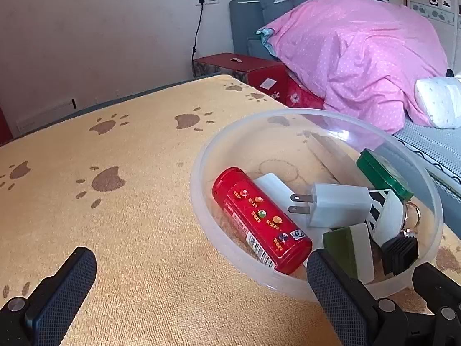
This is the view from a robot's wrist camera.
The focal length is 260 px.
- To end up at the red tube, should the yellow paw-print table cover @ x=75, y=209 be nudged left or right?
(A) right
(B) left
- (A)
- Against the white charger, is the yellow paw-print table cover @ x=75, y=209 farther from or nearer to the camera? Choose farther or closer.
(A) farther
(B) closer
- (A)
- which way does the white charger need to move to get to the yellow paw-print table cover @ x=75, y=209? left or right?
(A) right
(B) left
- (B)
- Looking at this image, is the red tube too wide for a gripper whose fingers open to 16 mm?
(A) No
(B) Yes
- (B)
